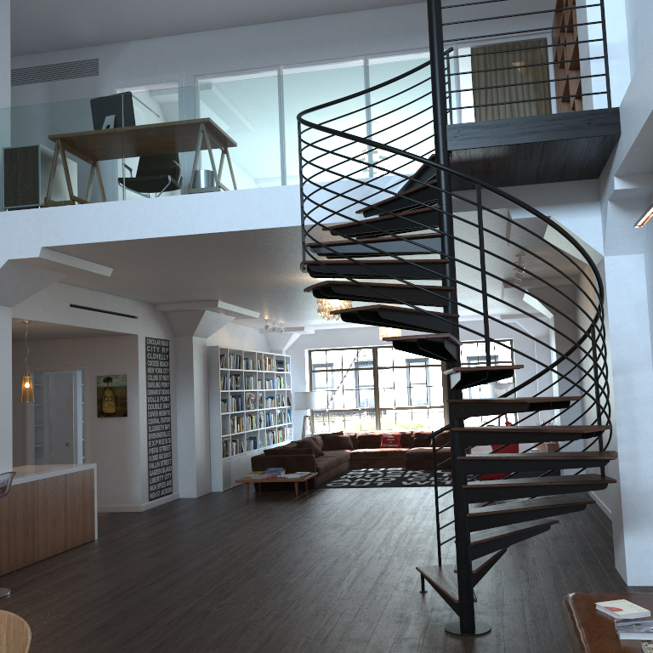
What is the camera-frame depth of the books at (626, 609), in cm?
364.5
